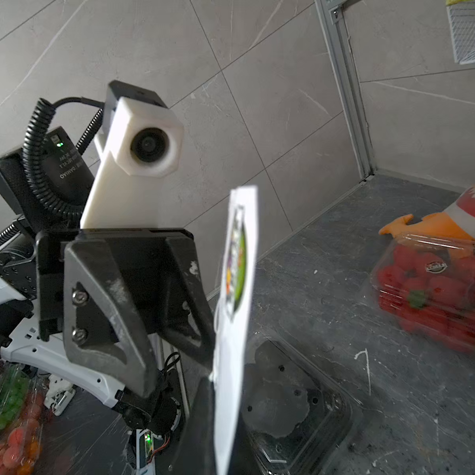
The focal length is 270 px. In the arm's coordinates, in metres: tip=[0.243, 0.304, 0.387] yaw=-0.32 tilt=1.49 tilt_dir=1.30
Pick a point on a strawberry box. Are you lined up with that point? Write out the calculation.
Strawberry box: pixel (469, 294)
Spot straight below the gripper: below the image
Gap right in the image ≈ 0.230 m
Gap up in the image ≈ 0.222 m
Image right, in the arm's axes = (cos(yaw), sin(yaw)) = (cos(-0.32), sin(-0.32)) = (0.949, -0.315)
Image up, in the arm's axes = (-sin(yaw), cos(yaw)) = (0.315, 0.949)
Move = gap right × image right + gap up × image up = 0.230 × (0.949, -0.315) + 0.222 × (0.315, 0.949) = (0.288, 0.138) m
Target = tip + move = (0.243, 0.304) + (0.288, 0.138) = (0.531, 0.442) m
Length of the move = √(0.288² + 0.138²) = 0.319 m
Lined up (within 0.02 m)? 0.319 ≥ 0.02, so no
